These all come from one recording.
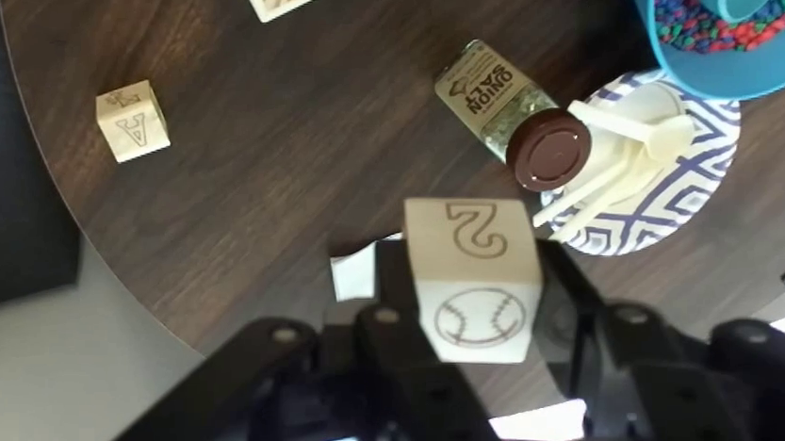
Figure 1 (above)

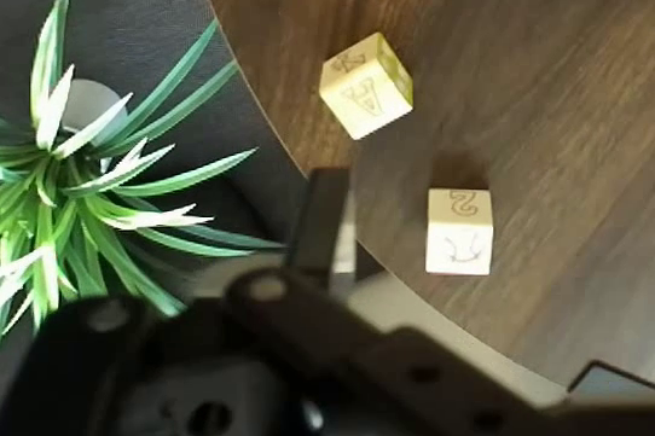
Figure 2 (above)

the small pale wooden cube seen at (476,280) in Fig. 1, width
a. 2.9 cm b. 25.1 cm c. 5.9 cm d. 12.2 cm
a
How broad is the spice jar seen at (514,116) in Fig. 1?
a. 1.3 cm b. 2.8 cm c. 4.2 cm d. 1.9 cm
c
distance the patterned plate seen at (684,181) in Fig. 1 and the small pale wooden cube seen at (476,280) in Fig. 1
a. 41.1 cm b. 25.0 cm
a
